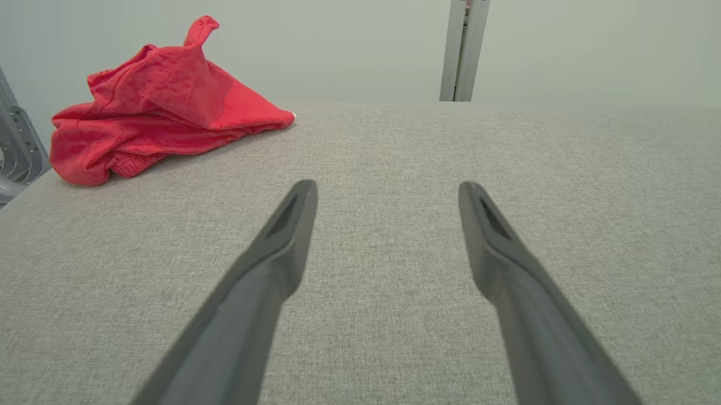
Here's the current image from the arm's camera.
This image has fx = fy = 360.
From this vantage point, how far off is point (91, 230), in centimetres? Digits only. Answer: 27.6
Straight-line distance, point (701, 369) to point (612, 73), in centimetres? Digits only. Answer: 78.1
Looking at this photo, would you say point (193, 35) is nearer to the camera than point (701, 369)? Return a boolean. Answer: false
Point (540, 6) — depth, in centimetres? Digits only. Answer: 66.3
Could you estimate how far point (438, 211) is from the camera, in centimetres? Digits only. Answer: 27.9
